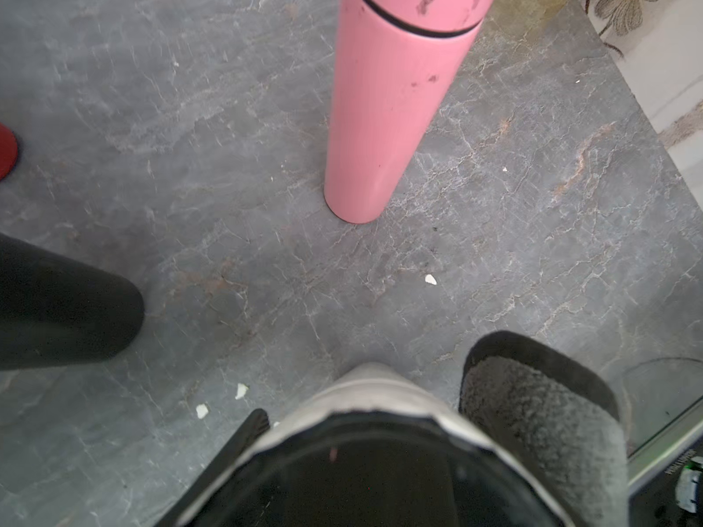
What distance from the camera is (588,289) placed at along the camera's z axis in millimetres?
309

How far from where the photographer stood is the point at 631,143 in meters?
0.38

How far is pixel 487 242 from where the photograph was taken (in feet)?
1.00

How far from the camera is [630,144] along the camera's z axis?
1.230ft

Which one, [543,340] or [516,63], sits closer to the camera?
[543,340]

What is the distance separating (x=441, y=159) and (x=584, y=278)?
20.4 centimetres

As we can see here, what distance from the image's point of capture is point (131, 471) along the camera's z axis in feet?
0.73

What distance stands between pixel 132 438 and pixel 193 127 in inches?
9.66

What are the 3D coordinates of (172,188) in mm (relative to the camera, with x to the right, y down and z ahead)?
(-155, -62, 273)

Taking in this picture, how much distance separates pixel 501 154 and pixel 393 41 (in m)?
0.28

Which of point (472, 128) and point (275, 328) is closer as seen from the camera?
point (275, 328)

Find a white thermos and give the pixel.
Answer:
[371,401]

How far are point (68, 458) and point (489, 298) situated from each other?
0.35 m

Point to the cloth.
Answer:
(541, 410)

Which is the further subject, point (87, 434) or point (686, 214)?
point (686, 214)

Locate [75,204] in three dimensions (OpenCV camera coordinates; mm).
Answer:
(-222, -45, 259)

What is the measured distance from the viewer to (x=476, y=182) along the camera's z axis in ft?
1.05

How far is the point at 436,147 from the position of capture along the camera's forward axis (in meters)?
0.32

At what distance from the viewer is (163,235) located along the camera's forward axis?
0.860ft
